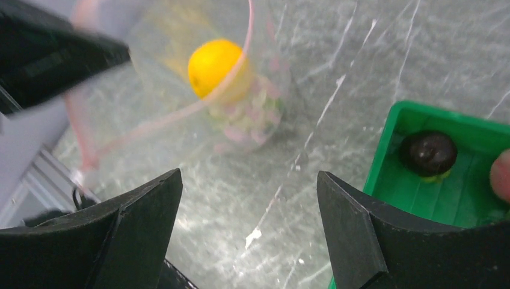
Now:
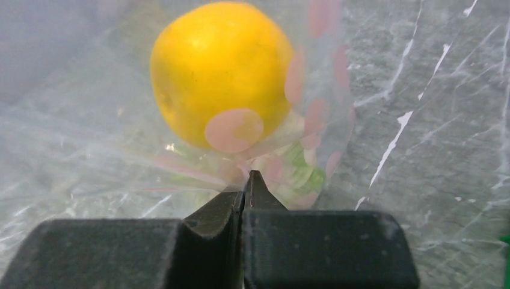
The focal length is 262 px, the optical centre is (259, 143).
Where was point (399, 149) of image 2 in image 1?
[335, 101]
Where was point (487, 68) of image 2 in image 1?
[397, 37]
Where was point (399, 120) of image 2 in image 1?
[337, 81]
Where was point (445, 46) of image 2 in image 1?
[374, 21]
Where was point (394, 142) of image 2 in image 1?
[332, 97]
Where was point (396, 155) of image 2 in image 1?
[333, 105]
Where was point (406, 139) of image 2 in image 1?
[340, 94]
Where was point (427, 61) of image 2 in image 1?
[360, 34]
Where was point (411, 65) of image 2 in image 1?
[349, 39]
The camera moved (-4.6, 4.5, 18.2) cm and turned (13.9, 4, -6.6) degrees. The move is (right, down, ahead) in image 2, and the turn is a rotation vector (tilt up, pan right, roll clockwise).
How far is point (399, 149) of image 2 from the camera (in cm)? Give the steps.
Match in image 1: (335, 101)
Lens distortion: small
Without the rotation = (335, 101) rotated by (-13.9, -4, 6.6) degrees = (316, 173)
Shift in x = 316 - 399 = -83 px
Pixels from centre = 316 - 259 = 57 px
Depth = (focal length * move right - pixels from centre * move ahead) / shift = (262 * (-4.6) - 57 * 18.2) / (-83) = (-1205.2 - 1037.4) / (-83) = -2242.6 / (-83) = 27.0 cm
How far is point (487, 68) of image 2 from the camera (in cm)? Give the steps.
Match in image 1: (397, 37)
Lens distortion: small
Without the rotation = (397, 37) rotated by (-13.9, -4, 6.6) degrees = (374, 121)
Shift in x = 374 - 487 = -113 px
Pixels from centre = 374 - 259 = 115 px
Depth = (focal length * move right - pixels from centre * move ahead) / shift = (262 * (-4.6) - 115 * 18.2) / (-113) = (-1205.2 - 2093) / (-113) = -3298.2 / (-113) = 29.2 cm
